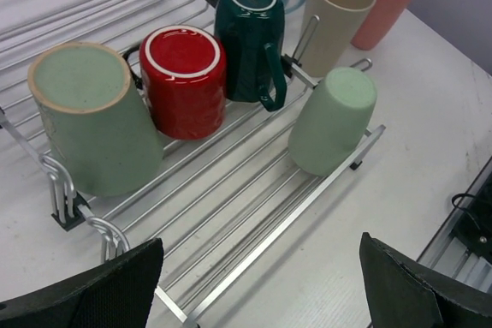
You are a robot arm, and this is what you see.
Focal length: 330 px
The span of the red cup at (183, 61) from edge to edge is 0.079 m.
